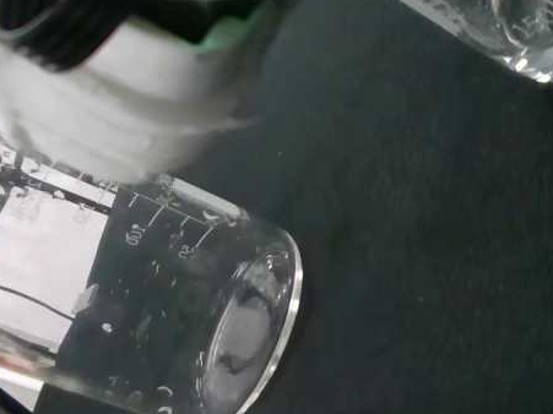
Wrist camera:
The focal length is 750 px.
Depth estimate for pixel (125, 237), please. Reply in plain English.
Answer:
The camera is separated from pixel (125, 237) by 188 millimeters.
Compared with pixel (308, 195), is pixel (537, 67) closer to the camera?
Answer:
Yes.
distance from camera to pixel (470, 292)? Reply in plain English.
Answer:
Pixel (470, 292) appears at a camera distance of 139 millimeters.
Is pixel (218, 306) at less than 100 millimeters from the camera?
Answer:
No.
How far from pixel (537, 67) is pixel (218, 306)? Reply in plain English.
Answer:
The straight-line distance between pixel (218, 306) and pixel (537, 67) is 103 millimeters.
